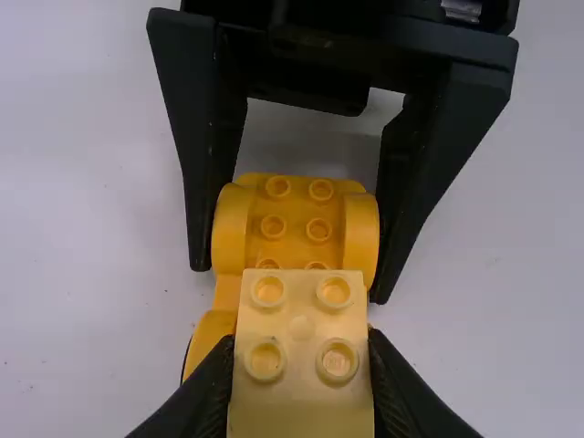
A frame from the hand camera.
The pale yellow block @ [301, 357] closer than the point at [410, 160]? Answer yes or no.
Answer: yes
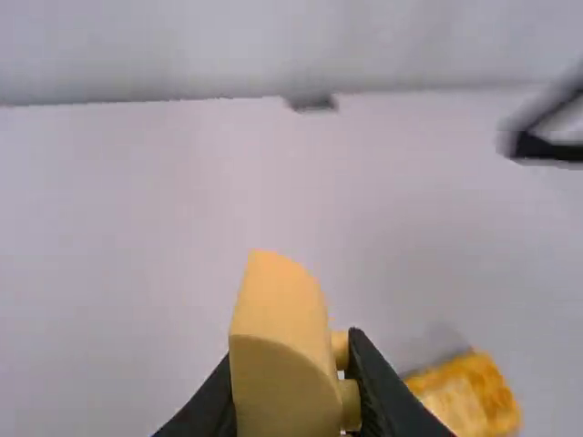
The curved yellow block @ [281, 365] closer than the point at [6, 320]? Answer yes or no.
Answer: yes
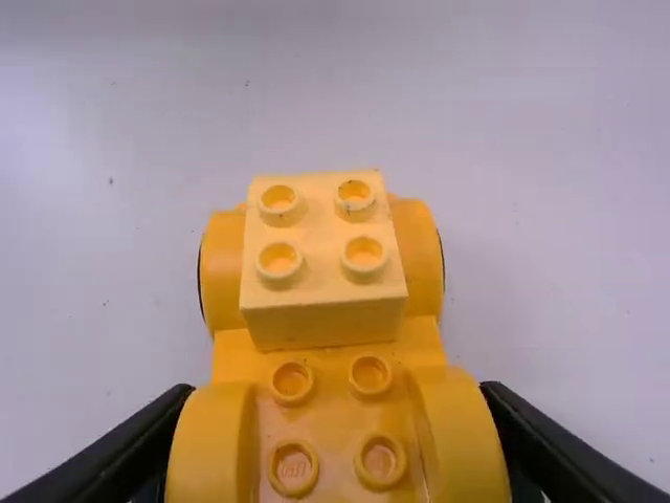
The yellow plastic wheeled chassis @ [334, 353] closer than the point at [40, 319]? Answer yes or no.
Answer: yes
